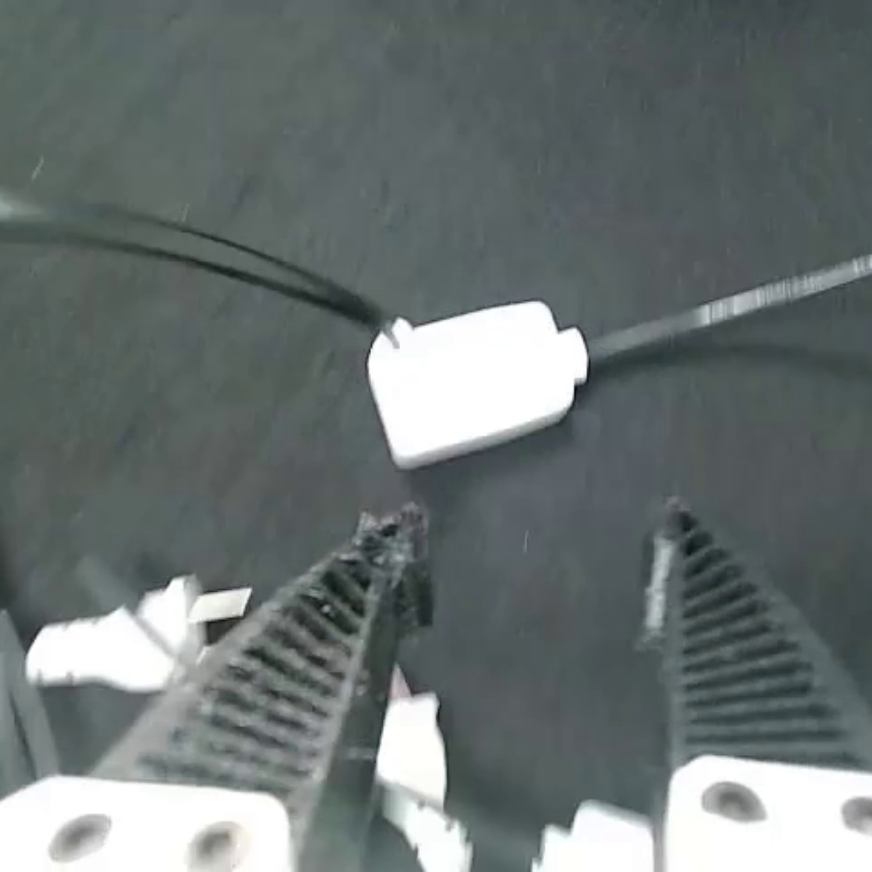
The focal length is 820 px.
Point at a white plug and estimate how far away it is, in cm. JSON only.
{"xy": [465, 382], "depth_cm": 20.3}
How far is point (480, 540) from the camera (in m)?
0.216
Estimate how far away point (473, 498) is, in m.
0.219
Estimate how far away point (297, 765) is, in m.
0.083
